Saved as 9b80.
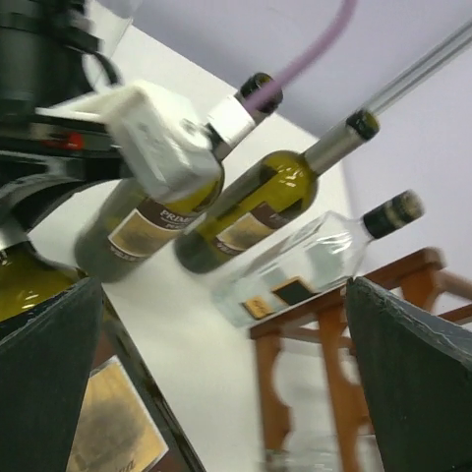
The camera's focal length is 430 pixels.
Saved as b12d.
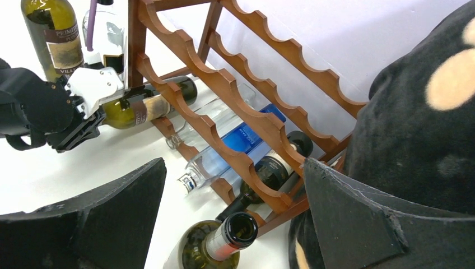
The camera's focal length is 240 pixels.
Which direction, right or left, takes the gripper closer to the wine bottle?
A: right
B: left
B
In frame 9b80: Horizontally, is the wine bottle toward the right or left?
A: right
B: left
A
